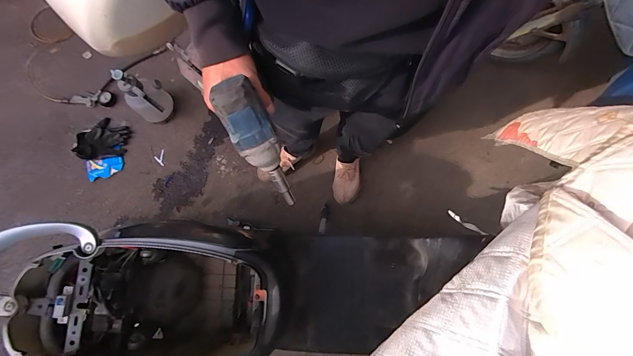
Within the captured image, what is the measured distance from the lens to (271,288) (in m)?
0.735

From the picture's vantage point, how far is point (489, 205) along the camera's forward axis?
133.4cm

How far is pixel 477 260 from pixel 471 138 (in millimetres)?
1205

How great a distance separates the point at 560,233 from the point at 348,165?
1003 mm

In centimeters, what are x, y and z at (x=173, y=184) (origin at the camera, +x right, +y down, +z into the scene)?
(-63.5, 3.1, 138.2)

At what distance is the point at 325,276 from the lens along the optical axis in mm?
988

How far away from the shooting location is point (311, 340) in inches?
36.37

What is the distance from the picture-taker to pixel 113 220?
1.338 meters

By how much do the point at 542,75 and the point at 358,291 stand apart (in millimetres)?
1291

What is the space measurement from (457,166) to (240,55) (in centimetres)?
122.6

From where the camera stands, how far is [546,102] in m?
1.439

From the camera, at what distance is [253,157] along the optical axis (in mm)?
411

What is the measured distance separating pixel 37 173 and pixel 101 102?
43.3 centimetres

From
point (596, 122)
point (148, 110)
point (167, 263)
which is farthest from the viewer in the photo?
point (148, 110)

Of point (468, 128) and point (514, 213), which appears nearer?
point (514, 213)

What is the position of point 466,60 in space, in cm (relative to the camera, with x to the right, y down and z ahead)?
(17.8, -13.9, 37.4)

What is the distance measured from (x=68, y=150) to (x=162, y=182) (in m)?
0.524

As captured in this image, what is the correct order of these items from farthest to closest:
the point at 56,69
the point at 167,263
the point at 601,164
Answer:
the point at 56,69 > the point at 167,263 > the point at 601,164

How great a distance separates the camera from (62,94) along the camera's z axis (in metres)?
1.454

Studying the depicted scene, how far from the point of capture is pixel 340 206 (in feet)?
4.350

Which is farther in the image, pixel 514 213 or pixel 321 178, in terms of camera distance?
pixel 321 178

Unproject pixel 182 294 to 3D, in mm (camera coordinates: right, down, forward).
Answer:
(-385, 336, 892)

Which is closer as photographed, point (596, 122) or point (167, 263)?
point (596, 122)
